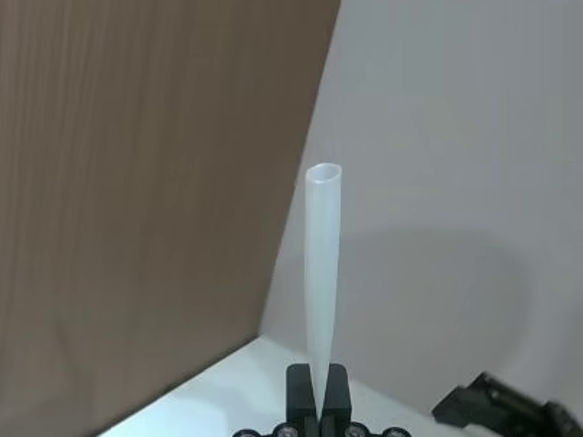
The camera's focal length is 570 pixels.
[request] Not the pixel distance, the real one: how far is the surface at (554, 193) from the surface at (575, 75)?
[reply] ~12.4 cm
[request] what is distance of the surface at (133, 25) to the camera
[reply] ~43.2 cm
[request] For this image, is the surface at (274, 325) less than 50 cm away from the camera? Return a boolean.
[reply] False
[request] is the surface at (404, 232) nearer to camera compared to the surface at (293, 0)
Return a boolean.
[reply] False
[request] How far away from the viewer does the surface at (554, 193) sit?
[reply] ~62.0 cm
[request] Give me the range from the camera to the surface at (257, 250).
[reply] ~74.2 cm
